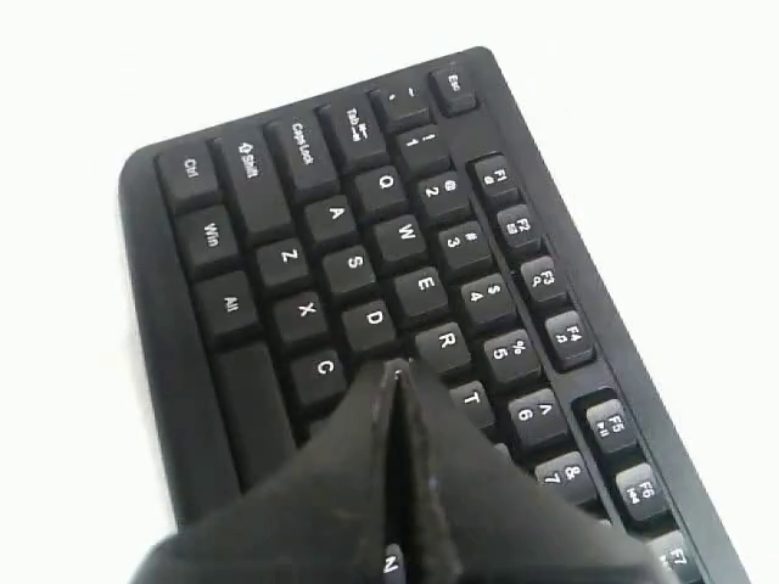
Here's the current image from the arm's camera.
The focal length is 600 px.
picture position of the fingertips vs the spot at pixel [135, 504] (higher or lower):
higher
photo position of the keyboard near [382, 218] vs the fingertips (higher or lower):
higher
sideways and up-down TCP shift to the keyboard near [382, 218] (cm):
left 0.3; up 2.0
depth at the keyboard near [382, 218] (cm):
19.5
